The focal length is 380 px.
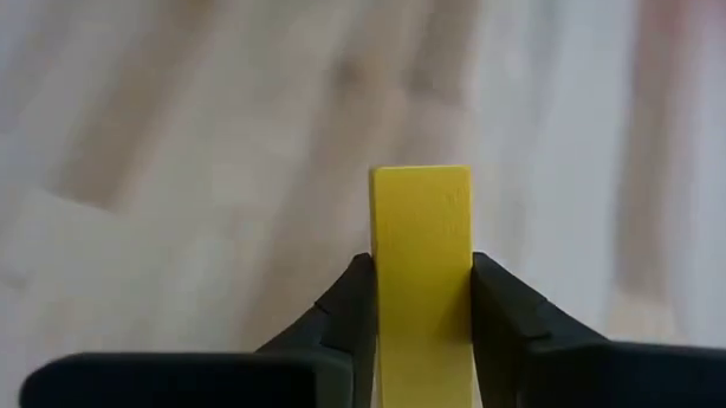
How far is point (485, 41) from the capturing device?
0.235m

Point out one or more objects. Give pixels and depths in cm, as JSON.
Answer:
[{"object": "yellow block", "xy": [420, 231], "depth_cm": 9.7}]

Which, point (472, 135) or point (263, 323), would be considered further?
point (472, 135)

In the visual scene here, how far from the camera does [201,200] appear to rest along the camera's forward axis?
208mm

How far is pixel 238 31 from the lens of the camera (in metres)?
0.240

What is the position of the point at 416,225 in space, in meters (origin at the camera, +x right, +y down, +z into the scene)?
(0.014, 0.005, 0.097)

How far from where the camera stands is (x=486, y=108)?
0.727ft

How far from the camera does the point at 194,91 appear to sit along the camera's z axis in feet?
0.747

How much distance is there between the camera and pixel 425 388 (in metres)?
0.098

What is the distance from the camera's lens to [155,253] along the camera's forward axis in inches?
7.85

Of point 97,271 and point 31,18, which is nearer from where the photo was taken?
point 97,271

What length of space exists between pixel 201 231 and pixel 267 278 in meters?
0.044

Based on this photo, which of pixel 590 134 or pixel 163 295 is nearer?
pixel 163 295

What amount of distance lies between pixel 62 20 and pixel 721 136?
0.404 meters

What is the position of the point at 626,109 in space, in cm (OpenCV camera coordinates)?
(15.4, -5.6, 22.0)

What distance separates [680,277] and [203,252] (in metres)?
0.246

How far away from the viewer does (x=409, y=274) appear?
97 mm

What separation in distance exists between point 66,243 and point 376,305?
0.192 meters
